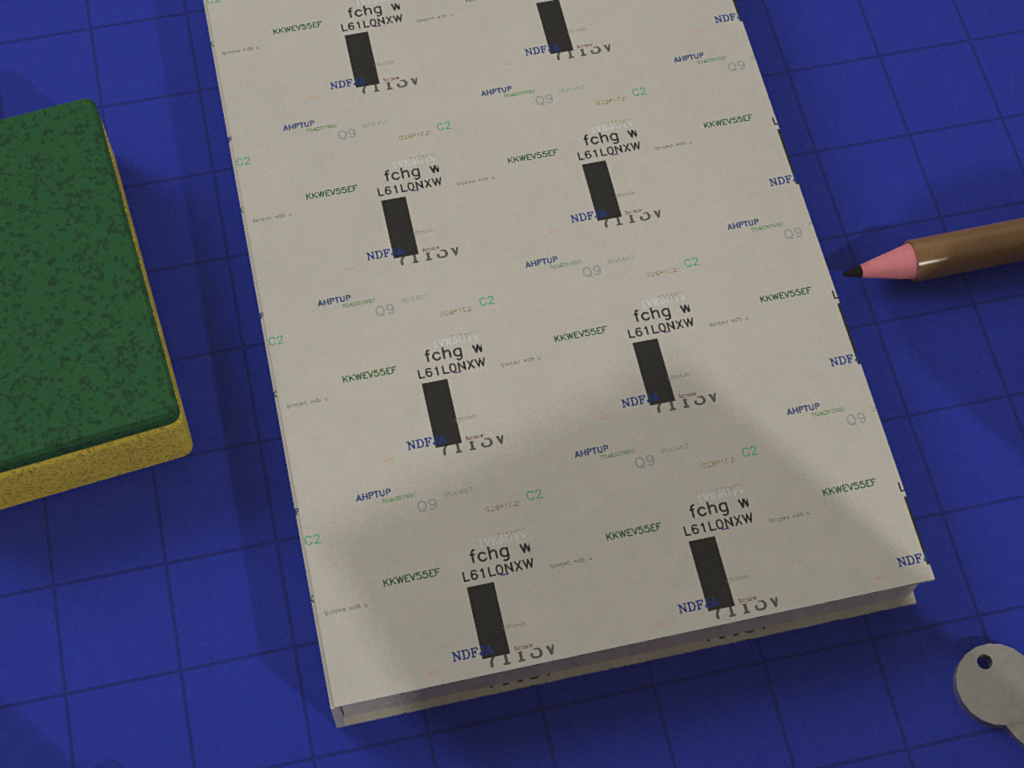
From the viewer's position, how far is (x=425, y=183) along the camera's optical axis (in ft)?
1.52

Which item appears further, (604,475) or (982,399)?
(982,399)

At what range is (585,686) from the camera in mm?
425

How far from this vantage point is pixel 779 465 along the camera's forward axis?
1.411 feet

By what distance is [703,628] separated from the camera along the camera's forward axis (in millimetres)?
411

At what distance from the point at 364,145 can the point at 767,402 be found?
0.13 m

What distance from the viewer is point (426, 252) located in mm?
455

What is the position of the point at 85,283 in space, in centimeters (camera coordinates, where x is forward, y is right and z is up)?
(43.9, -11.2, 2.7)

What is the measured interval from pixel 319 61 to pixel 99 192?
0.08m

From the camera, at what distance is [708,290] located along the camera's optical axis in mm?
451

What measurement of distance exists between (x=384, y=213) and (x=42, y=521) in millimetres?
124

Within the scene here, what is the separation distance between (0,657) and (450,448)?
4.98 inches

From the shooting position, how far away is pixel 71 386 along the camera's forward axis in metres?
0.43

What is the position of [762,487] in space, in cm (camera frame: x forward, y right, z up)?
(42.7, 6.4, -2.7)

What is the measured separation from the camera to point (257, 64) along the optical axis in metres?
0.48

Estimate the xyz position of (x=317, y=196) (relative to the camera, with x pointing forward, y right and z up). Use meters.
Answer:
(0.462, -0.054, 0.052)

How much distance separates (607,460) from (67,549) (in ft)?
0.47

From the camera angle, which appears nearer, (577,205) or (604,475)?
(604,475)

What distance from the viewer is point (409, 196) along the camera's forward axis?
1.516 ft

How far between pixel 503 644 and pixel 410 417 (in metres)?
0.07

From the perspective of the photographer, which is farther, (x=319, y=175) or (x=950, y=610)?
(x=319, y=175)
